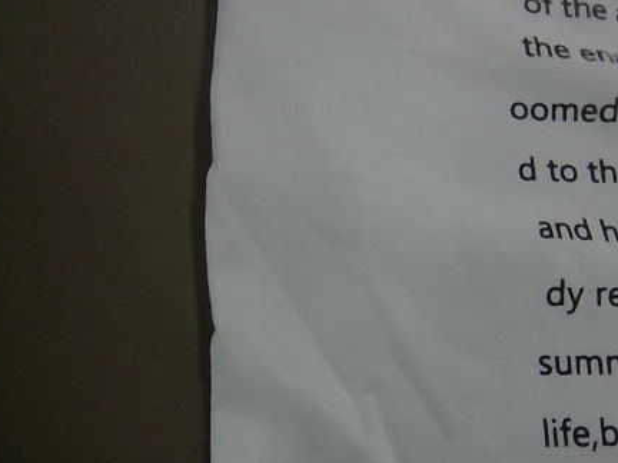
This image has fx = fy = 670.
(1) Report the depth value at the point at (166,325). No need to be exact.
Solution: 0.20 m
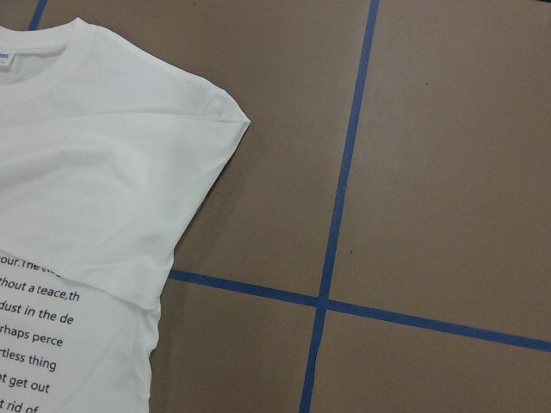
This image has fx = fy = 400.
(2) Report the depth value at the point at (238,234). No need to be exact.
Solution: 0.42 m
